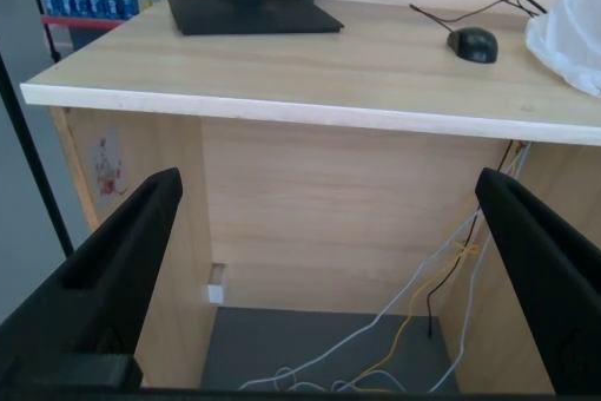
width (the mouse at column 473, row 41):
1.7 in
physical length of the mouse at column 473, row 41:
2.4 in
